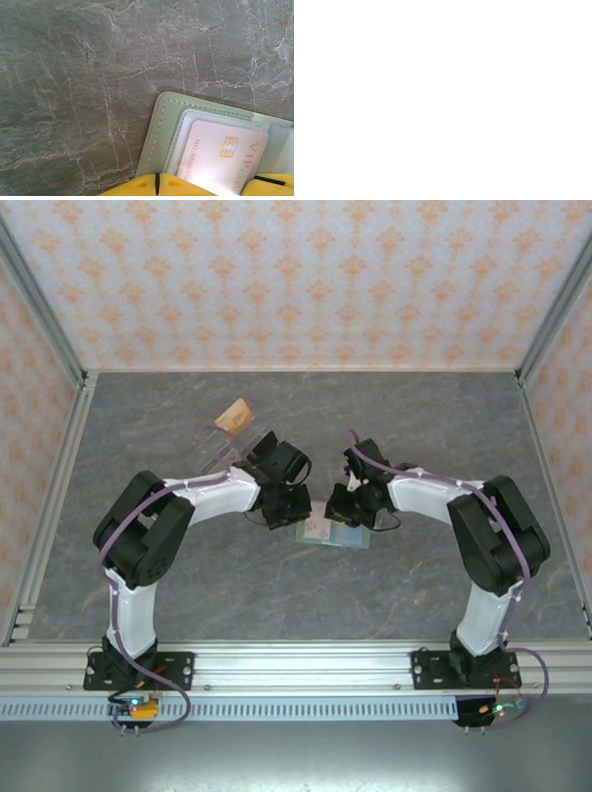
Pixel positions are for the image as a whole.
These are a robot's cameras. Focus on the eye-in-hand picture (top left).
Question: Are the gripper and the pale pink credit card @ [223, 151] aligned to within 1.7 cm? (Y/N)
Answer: N

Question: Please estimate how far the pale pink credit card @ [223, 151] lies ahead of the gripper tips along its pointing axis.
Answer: Something like 1.4 cm.

